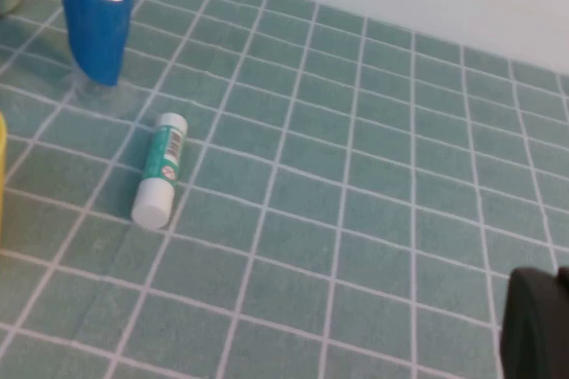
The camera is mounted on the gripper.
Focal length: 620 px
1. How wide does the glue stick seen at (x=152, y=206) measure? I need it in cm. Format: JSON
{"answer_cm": 1.9}
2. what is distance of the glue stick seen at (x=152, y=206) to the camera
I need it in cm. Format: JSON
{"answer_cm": 34.6}
